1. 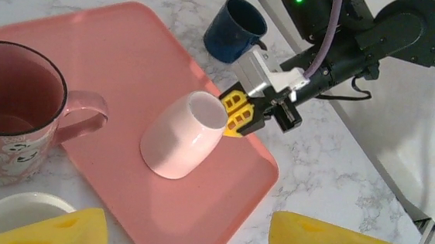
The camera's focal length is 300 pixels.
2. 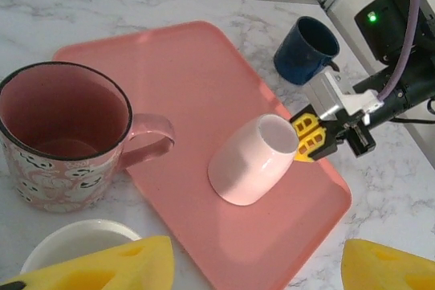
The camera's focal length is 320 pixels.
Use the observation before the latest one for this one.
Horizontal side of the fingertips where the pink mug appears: left
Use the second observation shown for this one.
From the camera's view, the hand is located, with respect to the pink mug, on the right.
